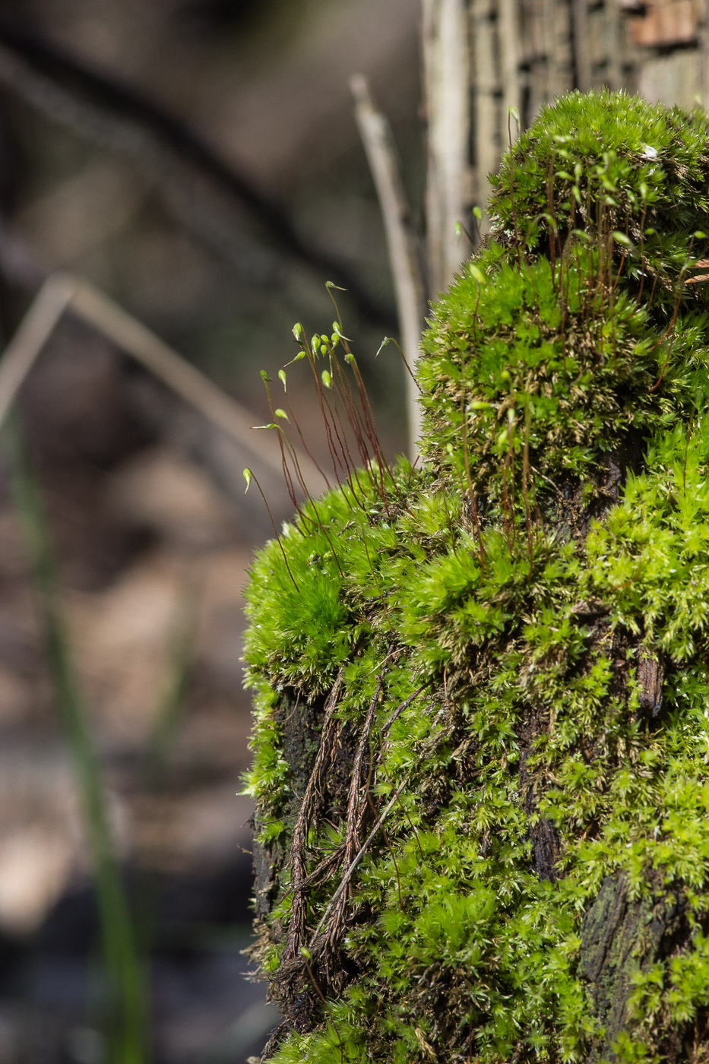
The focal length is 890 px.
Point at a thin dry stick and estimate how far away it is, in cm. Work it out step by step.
Position in the image: (395, 237)
Edge pixels: (360, 74), (417, 451)
Span in pixels = √((417 − 360)² + (451 − 74)²) = 381 px
True span ≈ 7.0 cm
Depth = focal length × true span ÷ span in pixels = 890 × 7.0 ÷ 381 = 16.4 cm
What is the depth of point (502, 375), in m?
0.09
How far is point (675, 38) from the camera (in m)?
0.13
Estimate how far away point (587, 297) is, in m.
0.09
